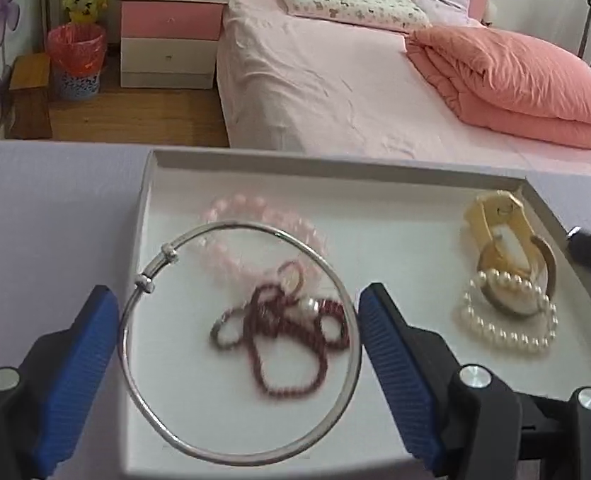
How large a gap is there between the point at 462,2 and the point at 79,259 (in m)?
2.35

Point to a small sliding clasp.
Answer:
[240,459]

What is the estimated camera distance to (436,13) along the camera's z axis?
184.9cm

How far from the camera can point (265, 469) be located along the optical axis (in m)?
0.16

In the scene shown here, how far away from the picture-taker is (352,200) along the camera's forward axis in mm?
325

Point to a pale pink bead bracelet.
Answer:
[242, 211]

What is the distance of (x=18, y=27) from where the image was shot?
53.18 inches

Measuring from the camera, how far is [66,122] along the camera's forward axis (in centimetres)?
150.3

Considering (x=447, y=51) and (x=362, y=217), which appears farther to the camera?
(x=447, y=51)

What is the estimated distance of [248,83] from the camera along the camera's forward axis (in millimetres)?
1239

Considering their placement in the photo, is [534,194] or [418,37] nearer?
[534,194]

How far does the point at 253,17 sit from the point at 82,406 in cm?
164.1

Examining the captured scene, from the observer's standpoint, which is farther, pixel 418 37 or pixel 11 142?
pixel 418 37

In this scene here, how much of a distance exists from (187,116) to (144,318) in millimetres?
1606

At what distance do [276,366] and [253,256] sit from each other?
0.08 metres

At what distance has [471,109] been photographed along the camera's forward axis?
1.20m

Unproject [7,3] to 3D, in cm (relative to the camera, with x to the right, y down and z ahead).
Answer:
(-106.5, -86.6, 118.1)

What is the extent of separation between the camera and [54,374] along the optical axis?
73mm

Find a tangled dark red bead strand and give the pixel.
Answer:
(284,346)

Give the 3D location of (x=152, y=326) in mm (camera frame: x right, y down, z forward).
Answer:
(-75, 47, 220)
